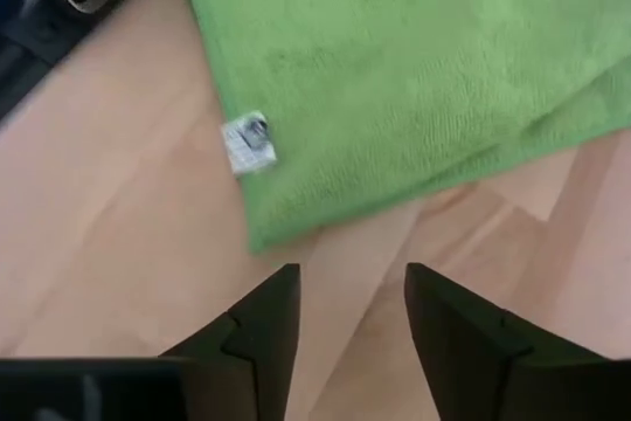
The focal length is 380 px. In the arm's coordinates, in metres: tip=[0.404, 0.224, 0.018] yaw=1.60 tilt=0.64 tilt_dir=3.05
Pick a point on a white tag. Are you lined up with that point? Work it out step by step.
White tag: at (251, 156)
Where the gripper would land if it went straight down: (347, 285)
Offset right in the image ~ -0.035 m
Offset up in the image ~ 0.046 m
Image right, in the arm's axes = (cos(yaw), sin(yaw)) = (cos(1.60), sin(1.60)) = (-0.029, 1.000)
Image up, in the arm's axes = (-sin(yaw), cos(yaw)) = (-1.000, -0.029)
Move = offset right * image right + offset up * image up = -0.035 * (-0.029, 1.000) + 0.046 * (-1.000, -0.029) = (-0.045, -0.036) m
Goal = tip + move = (0.404, 0.224) + (-0.045, -0.036) = (0.359, 0.188) m
Length of the move = sqrt((-0.045)**2 + (-0.036)**2) = 0.058 m
Lined up (within 0.02 m)? 0.058 >= 0.02, so no
